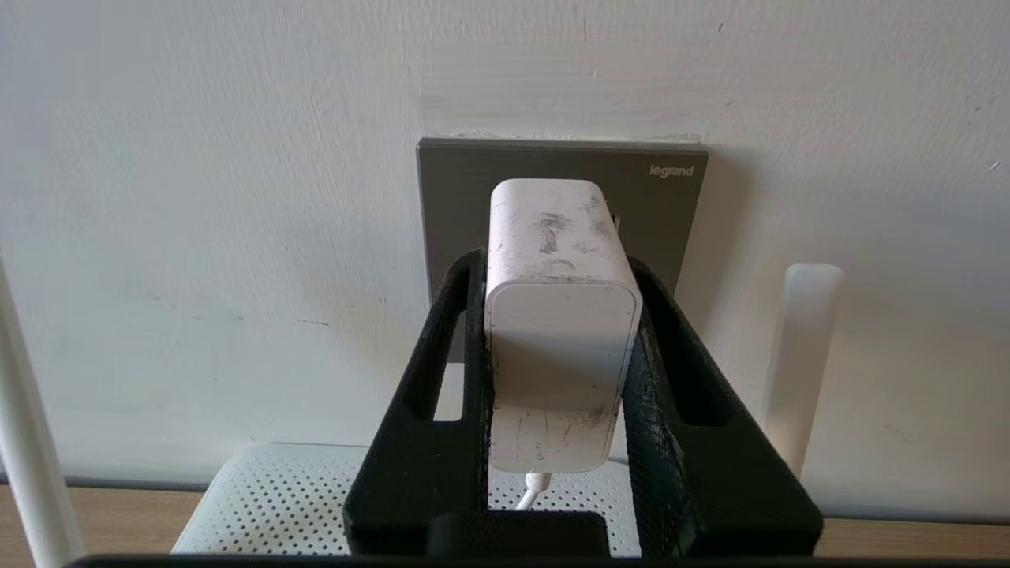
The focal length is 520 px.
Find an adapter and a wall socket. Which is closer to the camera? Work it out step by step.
Adapter: at (562, 315), depth ≈ 9.9 cm
Wall socket: at (671, 205), depth ≈ 16.6 cm
Compare the depths: 9.9 < 16.6
Closer to the camera: adapter
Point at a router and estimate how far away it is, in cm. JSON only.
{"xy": [269, 498], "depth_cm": 22.9}
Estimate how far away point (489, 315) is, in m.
0.099
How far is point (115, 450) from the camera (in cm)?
26.4
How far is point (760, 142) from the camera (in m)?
0.161
